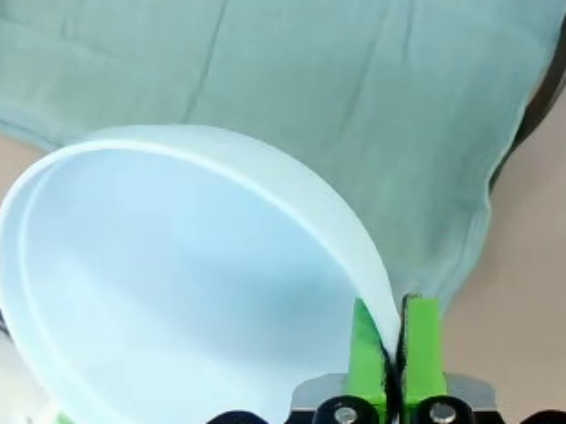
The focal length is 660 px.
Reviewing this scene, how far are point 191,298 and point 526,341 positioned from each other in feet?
0.981

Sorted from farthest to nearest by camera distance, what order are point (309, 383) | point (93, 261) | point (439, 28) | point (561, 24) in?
point (439, 28) > point (561, 24) > point (93, 261) > point (309, 383)

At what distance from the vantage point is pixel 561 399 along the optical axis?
417 millimetres

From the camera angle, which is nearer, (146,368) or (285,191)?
(285,191)

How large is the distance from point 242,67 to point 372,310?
290 millimetres

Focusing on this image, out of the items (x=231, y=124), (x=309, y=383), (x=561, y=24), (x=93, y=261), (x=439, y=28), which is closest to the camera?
(x=309, y=383)

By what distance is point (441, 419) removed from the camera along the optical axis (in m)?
0.104

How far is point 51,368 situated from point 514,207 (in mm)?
297

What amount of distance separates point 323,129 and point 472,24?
0.109 m

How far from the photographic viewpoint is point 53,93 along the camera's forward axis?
422 mm

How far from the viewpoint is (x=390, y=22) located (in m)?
0.367

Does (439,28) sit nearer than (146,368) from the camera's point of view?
No

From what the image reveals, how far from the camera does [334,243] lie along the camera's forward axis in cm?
13.1

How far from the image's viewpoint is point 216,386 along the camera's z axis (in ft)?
0.633

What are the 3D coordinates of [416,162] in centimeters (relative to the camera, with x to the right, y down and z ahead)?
(8.0, -3.0, 38.9)

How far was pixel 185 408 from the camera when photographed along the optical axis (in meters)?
0.193

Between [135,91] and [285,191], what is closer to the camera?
[285,191]

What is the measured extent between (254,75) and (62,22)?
143mm

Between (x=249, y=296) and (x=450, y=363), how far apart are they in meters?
0.286

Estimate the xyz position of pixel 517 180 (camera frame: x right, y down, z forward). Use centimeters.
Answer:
(14.2, -1.9, 38.2)

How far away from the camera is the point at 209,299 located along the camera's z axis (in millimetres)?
185

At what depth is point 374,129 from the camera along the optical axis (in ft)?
1.280

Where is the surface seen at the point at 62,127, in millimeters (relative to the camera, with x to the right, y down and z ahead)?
(-148, -54, 422)
